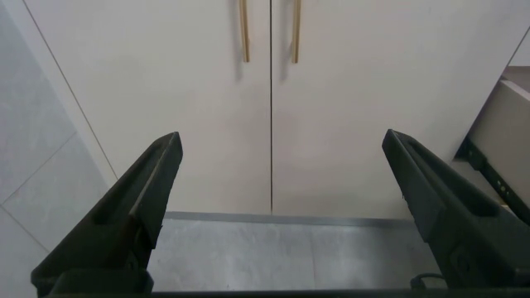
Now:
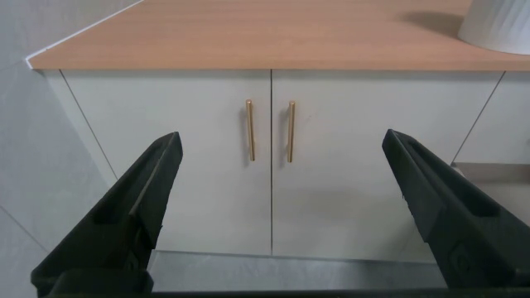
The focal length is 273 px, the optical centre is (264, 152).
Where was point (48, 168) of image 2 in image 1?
out of view
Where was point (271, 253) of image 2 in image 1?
[270, 213]
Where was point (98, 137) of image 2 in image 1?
[50, 36]
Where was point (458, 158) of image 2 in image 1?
[512, 60]
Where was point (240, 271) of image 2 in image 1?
[235, 238]
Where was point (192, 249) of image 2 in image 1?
[178, 208]
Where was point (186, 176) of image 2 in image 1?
[165, 97]
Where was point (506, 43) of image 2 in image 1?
out of view
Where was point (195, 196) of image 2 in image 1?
[178, 129]
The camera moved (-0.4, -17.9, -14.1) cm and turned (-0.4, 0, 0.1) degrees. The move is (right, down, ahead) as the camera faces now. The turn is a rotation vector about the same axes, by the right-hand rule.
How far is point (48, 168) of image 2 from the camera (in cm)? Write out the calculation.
In image 1: out of view, so can't triangulate
Depth by eye ≈ 55.6 cm
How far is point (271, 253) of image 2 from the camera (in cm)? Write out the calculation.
In image 1: (270, 213)
Lens distortion: small
Corrected for the turn = (270, 213) rotated by (0.4, 0, -0.1) degrees = (270, 211)
Disparity in y = 211 - 253 = -42 px
Pixels from centre = 211 - 152 = 59 px
Depth = (focal length · move down - pixels from centre · move ahead) / disparity = (273 · (-17.9) - 59 · (-14.1)) / (-42) = (-4886.7 - (-831.9)) / (-42) = -4054.8 / (-42) = 96.5 cm
